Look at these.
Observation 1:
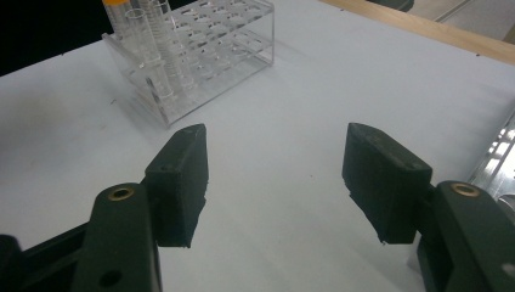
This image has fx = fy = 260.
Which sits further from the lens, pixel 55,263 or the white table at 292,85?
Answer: the white table at 292,85
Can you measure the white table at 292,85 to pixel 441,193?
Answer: 246 mm
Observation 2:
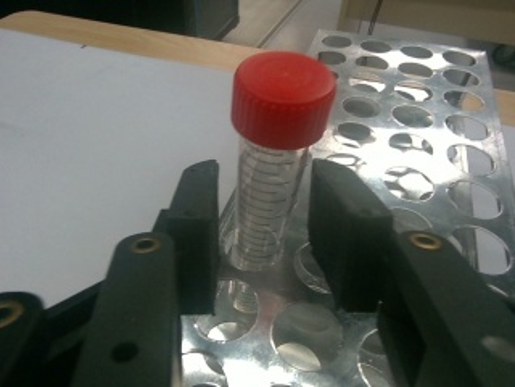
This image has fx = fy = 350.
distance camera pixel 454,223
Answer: 125 mm
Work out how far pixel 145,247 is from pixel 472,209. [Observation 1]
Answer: 75 mm
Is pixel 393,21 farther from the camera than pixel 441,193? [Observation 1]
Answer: yes
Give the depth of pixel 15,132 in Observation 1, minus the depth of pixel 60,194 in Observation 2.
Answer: 50 mm
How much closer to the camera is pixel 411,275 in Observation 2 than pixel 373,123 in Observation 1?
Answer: 196 mm
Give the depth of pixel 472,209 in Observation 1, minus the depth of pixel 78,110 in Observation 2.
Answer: -224 mm
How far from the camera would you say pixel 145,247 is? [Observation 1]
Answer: 55 mm
